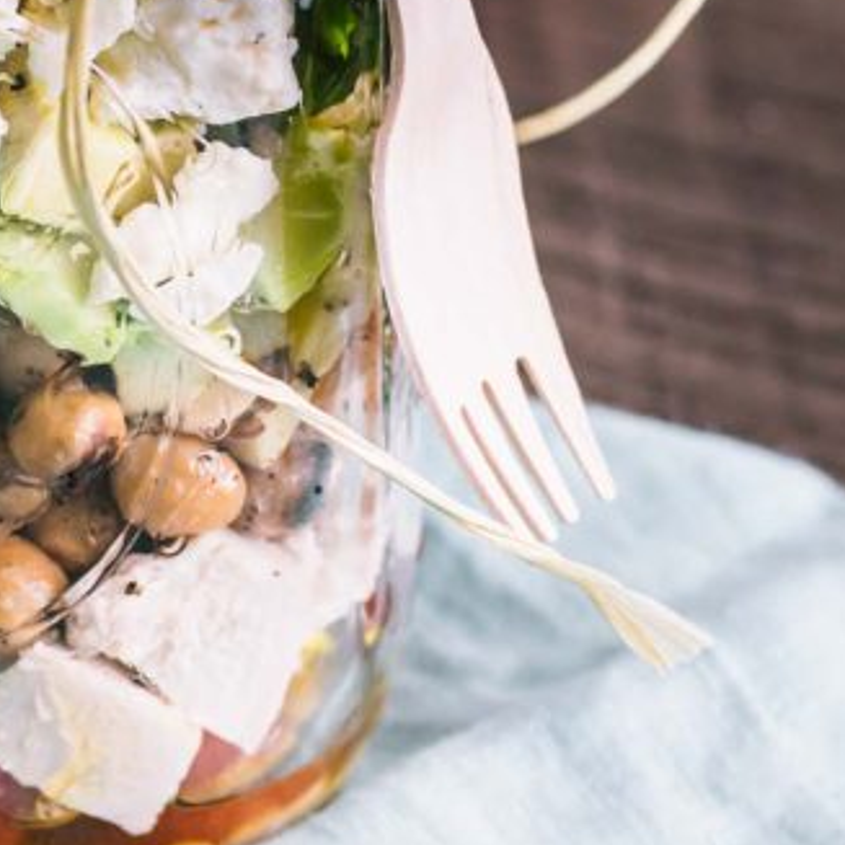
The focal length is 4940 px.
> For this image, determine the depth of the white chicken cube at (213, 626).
Somewhere near 21.0 inches.
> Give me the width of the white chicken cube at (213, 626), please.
It's about 0.9 inches across.
